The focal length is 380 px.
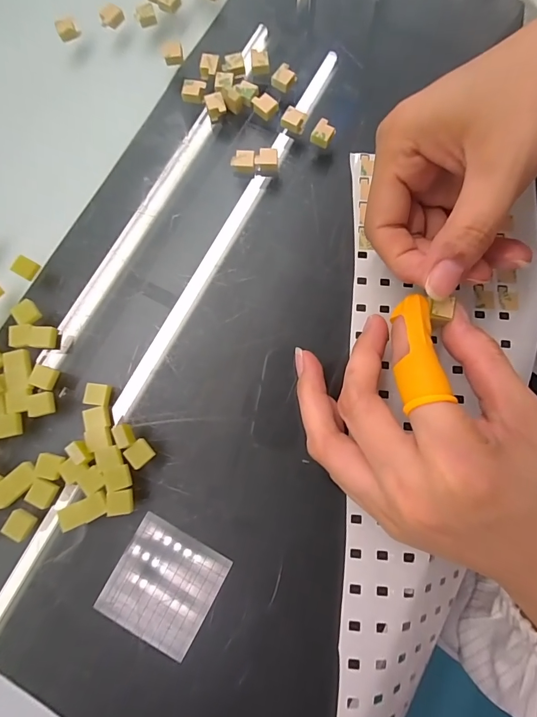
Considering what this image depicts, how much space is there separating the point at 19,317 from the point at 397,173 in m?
0.191

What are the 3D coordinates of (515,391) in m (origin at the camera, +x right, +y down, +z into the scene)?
(0.097, 0.013, 0.147)

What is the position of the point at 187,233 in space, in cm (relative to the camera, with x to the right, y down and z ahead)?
(-20.0, -31.0, 92.6)

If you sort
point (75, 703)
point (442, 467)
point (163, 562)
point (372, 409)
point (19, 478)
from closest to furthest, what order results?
point (442, 467)
point (372, 409)
point (19, 478)
point (75, 703)
point (163, 562)

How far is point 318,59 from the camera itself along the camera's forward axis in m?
1.083

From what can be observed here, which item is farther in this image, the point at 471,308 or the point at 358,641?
the point at 471,308

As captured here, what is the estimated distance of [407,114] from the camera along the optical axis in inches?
5.72

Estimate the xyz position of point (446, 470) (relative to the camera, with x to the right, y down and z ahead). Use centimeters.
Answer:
(5.9, 3.7, 12.4)

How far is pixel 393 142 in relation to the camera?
150mm

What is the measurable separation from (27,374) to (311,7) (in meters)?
1.200

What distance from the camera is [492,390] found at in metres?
0.150

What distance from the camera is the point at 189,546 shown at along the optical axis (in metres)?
2.289

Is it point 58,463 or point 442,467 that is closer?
point 442,467

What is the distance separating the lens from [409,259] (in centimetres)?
16.2

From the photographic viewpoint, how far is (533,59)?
0.130m

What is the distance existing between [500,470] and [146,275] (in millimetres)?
931

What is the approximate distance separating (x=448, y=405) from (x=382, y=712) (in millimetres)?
143

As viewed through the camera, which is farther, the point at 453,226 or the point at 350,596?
the point at 350,596

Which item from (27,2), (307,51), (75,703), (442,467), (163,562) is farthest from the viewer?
(163,562)

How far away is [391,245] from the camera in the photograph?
164 mm

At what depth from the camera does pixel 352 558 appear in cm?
17.2

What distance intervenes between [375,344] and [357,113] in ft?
3.840

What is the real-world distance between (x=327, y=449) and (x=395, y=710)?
0.127 meters
